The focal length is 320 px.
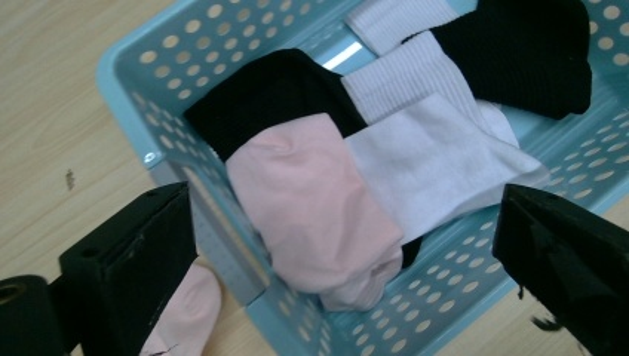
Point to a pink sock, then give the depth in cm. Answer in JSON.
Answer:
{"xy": [319, 215], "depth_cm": 20.8}

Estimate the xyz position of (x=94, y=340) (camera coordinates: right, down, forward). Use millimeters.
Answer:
(-42, 31, 61)

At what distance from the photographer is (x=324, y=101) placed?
0.740 ft

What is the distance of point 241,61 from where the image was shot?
0.759 ft

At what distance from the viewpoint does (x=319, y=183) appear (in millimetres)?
214

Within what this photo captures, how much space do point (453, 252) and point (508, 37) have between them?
0.157 m

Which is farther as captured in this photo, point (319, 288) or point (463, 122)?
point (463, 122)

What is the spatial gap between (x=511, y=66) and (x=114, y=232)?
249mm

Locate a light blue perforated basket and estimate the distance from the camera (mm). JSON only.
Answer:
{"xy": [134, 95], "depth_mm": 169}

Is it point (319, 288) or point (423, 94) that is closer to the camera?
point (319, 288)

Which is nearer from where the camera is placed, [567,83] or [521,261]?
[521,261]

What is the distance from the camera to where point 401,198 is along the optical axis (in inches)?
8.43

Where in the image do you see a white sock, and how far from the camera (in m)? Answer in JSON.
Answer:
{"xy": [430, 159], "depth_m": 0.210}

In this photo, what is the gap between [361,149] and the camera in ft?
0.718

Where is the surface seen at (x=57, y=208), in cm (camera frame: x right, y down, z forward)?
(-18.9, 2.3, 23.6)

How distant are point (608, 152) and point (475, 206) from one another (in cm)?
7.7

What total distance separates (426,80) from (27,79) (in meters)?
0.303

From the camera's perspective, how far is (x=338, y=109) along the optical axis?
225 mm

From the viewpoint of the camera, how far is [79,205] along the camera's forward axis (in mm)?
236

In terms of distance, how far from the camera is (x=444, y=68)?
214mm

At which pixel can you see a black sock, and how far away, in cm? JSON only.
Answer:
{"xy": [275, 92], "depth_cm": 23.3}
